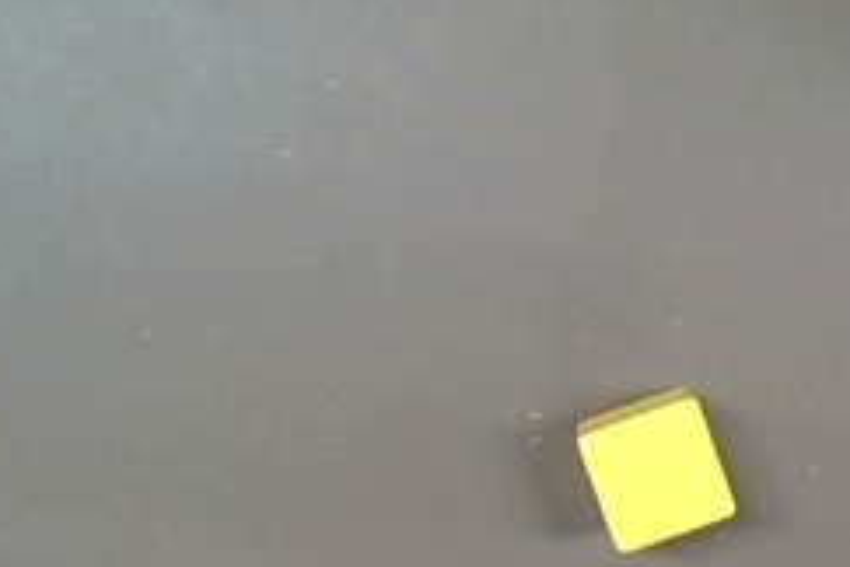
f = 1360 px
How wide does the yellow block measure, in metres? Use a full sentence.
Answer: For the yellow block, the width is 0.049 metres.
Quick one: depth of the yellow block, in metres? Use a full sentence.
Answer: Measured from the camera, the yellow block is 0.524 metres away.
